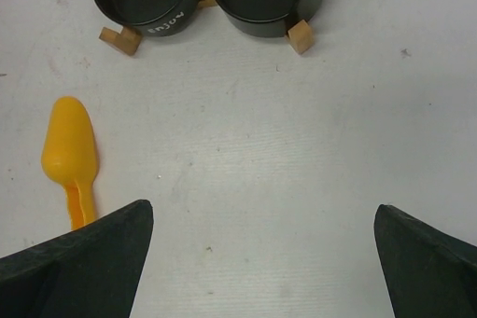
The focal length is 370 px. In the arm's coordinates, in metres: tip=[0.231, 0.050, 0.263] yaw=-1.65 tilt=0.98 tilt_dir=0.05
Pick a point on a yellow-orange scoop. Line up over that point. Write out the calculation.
Yellow-orange scoop: at (70, 160)
Going straight down, the gripper lands at: (310, 202)
Offset right in the picture ≈ -0.274 m
Offset up in the picture ≈ 0.045 m
Picture right, in the arm's axes = (cos(yaw), sin(yaw)) = (cos(-1.65), sin(-1.65)) = (-0.079, -0.997)
Picture up, in the arm's axes = (-sin(yaw), cos(yaw)) = (0.997, -0.079)
Move = offset right × picture right + offset up × picture up = -0.274 × (-0.079, -0.997) + 0.045 × (0.997, -0.079) = (0.067, 0.270) m
New position = tip + move = (0.231, 0.050) + (0.067, 0.270) = (0.298, 0.320) m
Distance to move = √(0.067² + 0.270²) = 0.278 m
Lined up before moving (within 0.02 m)? 0.278 ≥ 0.02, so no
